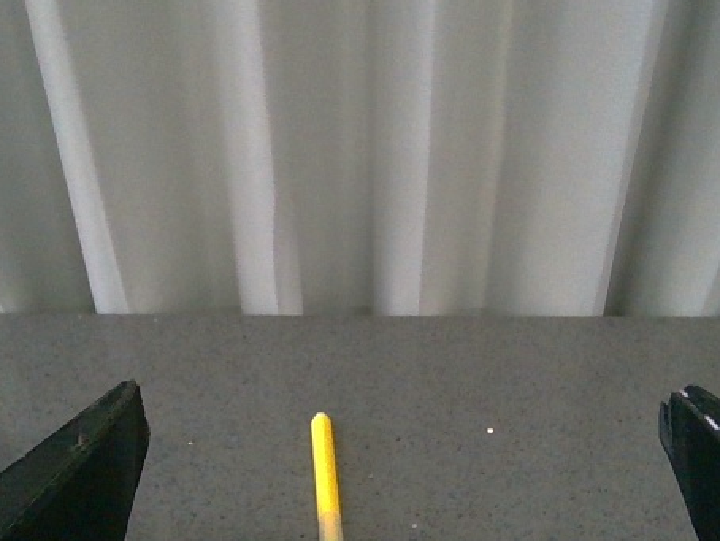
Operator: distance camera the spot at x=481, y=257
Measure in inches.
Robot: Estimated at 26.1 in.
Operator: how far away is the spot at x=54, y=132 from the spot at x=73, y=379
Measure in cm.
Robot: Roughly 23.9 cm.
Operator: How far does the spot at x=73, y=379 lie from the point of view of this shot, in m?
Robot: 0.559 m, roughly.
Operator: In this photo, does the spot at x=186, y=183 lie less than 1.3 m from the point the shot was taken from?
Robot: yes
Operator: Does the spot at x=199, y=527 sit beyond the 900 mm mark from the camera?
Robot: no
